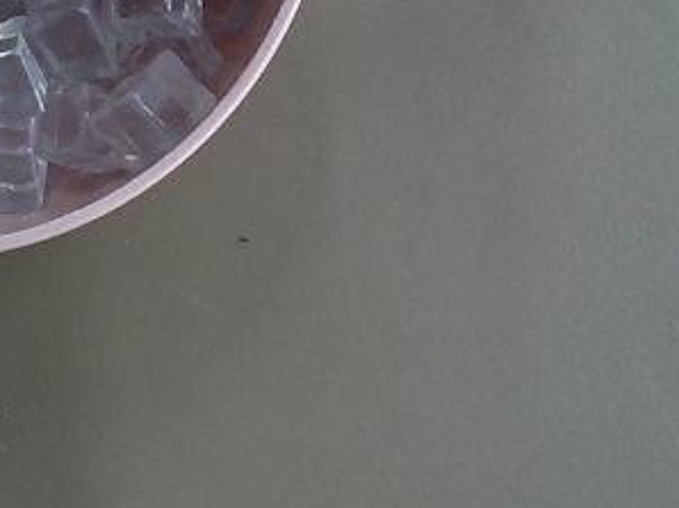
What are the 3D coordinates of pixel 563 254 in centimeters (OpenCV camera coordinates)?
(7.3, 0.1, 35.7)

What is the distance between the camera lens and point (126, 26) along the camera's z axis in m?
0.282

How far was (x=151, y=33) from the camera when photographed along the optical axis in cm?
28.3

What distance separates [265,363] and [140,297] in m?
0.047

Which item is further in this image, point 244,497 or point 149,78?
point 244,497

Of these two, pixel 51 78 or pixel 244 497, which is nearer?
pixel 51 78

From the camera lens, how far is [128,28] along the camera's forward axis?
0.926 feet

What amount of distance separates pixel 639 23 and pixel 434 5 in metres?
0.067

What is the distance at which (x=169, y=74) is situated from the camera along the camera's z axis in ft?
0.925

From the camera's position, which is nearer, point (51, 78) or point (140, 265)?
point (51, 78)

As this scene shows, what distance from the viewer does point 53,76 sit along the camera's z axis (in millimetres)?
285

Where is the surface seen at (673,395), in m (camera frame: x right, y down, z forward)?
(0.109, 0.047, 0.359)

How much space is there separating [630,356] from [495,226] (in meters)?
0.062

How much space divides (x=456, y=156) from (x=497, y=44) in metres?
0.038

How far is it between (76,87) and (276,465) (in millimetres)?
139

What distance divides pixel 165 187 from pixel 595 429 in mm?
163

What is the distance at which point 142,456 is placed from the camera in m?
0.340

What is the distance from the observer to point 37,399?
337mm

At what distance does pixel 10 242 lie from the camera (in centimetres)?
24.6

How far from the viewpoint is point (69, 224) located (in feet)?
0.814

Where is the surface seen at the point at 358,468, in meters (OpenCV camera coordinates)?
(0.006, 0.071, 0.347)
